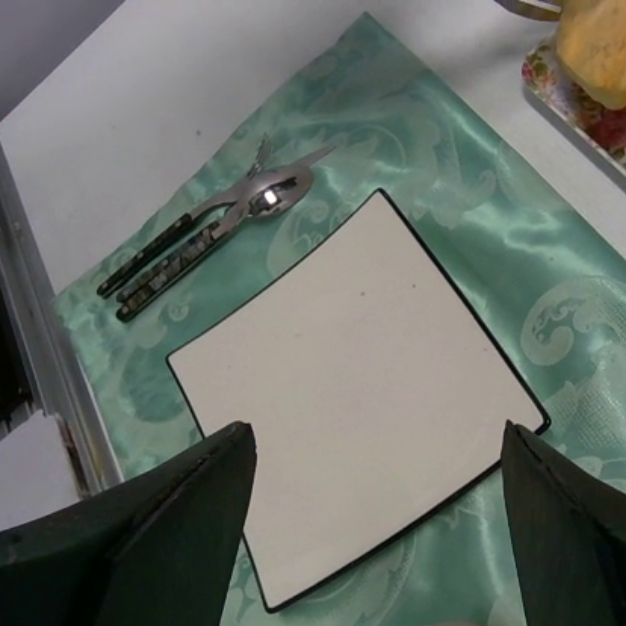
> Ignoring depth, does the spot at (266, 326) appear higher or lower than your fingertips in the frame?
Higher
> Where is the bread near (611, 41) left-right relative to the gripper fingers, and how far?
Right by 13.0 centimetres
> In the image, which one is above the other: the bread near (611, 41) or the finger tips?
The bread near (611, 41)
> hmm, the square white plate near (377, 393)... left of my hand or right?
Left
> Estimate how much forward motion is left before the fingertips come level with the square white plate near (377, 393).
About 15.9 centimetres
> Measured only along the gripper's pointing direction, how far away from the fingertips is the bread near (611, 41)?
About 29.7 centimetres
